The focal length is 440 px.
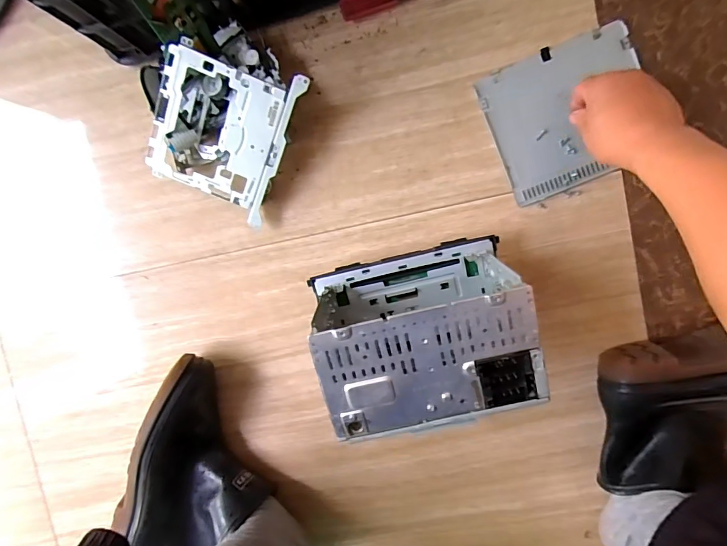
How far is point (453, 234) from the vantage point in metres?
0.530

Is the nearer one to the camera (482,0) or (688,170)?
(688,170)

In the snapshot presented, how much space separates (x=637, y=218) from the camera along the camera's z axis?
1.691ft

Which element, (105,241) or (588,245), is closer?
(588,245)

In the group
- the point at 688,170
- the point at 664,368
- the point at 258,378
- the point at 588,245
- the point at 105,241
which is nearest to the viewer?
the point at 688,170

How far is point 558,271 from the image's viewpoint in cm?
52.2

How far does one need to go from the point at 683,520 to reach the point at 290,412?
1.423 feet

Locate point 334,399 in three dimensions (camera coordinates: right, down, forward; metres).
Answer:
(-0.024, 0.103, 0.357)

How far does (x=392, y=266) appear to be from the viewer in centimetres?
49.0

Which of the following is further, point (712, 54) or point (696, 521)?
point (712, 54)

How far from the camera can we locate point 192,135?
496 mm

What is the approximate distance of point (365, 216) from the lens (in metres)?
0.535

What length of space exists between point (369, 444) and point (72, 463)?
1.301ft

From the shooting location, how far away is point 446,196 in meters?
0.526

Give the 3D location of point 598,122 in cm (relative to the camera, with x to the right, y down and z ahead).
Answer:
(21.8, -13.9, 40.6)

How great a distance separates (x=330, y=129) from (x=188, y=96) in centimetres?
16.5

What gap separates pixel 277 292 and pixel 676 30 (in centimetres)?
55.1

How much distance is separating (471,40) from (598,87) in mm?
163

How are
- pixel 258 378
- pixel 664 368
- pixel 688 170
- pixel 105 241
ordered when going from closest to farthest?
1. pixel 688 170
2. pixel 664 368
3. pixel 258 378
4. pixel 105 241

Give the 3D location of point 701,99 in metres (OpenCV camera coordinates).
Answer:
(0.387, -0.198, 0.502)

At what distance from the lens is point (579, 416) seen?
545 millimetres

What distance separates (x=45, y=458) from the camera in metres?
0.576

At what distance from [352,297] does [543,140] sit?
0.287 m
